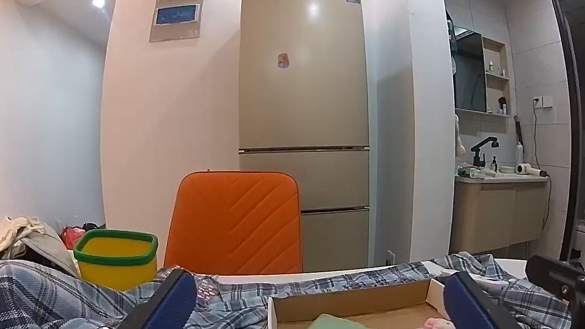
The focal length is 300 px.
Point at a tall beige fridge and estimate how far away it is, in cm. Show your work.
Location: (301, 66)
Opposite edges: (240, 120), (367, 119)
Size in pixels = sqrt((367 - 240)**2 + (120 - 119)**2) = 127 px
Physical size ~ 50.8 cm
Depth = focal length * physical size / size in pixels = 300 * 50.8 / 127 = 120.0 cm
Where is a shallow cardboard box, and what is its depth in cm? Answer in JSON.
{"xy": [373, 307], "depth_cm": 39.1}
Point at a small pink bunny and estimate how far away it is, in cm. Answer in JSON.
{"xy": [435, 328], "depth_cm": 29.4}
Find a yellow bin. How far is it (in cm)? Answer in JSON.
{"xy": [117, 259], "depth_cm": 33.7}
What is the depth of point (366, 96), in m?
1.165
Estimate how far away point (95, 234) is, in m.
0.396
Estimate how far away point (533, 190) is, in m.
1.479
